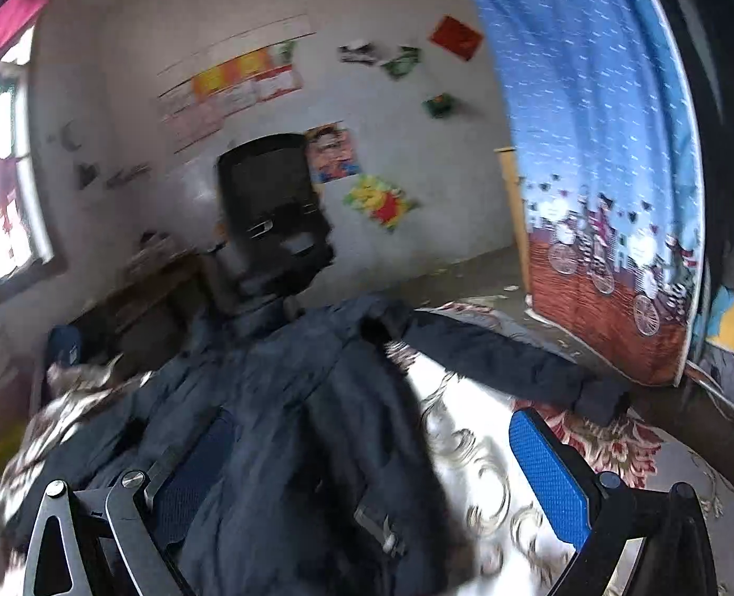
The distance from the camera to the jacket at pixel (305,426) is 12.8 inches.
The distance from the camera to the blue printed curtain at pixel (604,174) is 23.4 inches.
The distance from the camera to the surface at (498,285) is 64.4 inches.
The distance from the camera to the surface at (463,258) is 86.7 inches.
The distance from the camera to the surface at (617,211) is 23.4 inches.
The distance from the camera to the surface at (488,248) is 87.0 inches.
